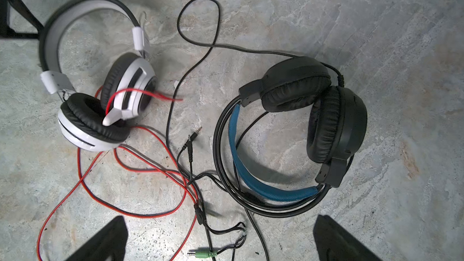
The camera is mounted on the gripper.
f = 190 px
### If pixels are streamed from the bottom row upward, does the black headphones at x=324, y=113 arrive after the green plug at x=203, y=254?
Yes.

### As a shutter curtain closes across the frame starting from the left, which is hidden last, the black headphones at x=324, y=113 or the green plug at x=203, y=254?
The black headphones.

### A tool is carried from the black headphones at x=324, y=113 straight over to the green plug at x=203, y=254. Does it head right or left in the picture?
Left.

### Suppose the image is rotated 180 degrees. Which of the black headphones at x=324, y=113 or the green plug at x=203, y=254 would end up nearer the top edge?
The green plug.

